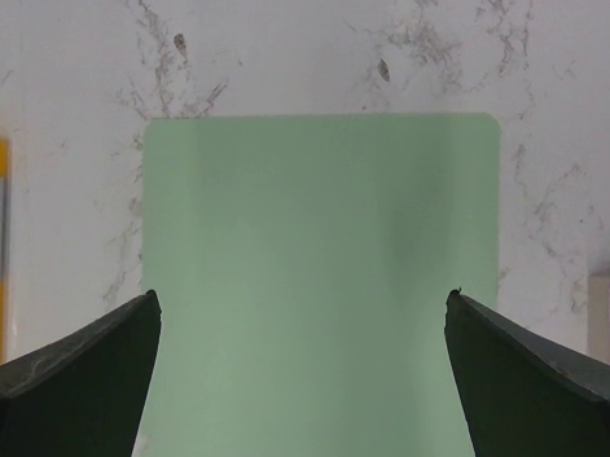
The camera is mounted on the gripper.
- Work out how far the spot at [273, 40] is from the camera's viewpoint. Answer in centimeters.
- 31.0 cm
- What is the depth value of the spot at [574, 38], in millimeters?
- 282 mm
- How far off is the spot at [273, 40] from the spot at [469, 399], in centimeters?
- 24.9 cm
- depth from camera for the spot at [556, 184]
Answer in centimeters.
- 28.4 cm
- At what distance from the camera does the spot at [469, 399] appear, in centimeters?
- 12.7 cm
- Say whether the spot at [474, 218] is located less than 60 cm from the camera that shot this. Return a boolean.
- True
